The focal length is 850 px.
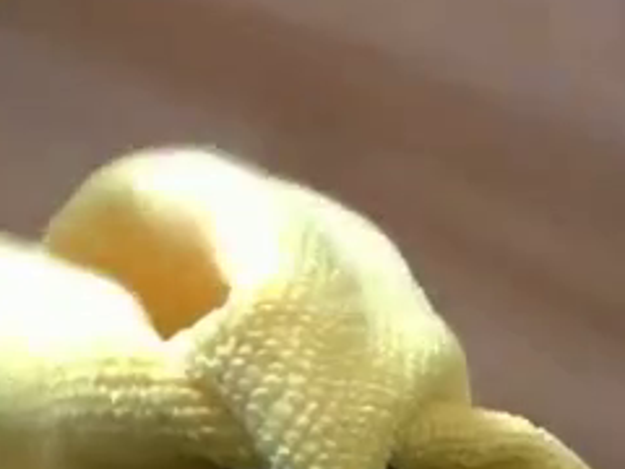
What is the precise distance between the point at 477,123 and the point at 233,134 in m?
0.067

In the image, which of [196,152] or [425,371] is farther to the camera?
[196,152]

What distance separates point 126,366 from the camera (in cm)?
9.6

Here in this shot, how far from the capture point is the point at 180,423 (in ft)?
0.297

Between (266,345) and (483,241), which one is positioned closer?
(266,345)

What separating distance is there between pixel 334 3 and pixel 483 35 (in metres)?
0.042

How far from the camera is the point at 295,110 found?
24.1cm

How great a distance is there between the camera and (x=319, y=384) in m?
0.089

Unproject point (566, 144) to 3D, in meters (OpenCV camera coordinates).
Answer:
(0.068, -0.023, 0.239)

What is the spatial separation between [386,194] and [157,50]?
77 mm

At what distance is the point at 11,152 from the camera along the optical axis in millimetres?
238

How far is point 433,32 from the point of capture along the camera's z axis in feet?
0.806

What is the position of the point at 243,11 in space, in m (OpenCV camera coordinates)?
(-0.020, -0.063, 0.247)

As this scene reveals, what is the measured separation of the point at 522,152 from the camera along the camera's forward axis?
238 millimetres

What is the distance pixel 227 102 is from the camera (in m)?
0.241

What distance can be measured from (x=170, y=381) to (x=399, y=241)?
0.147 metres
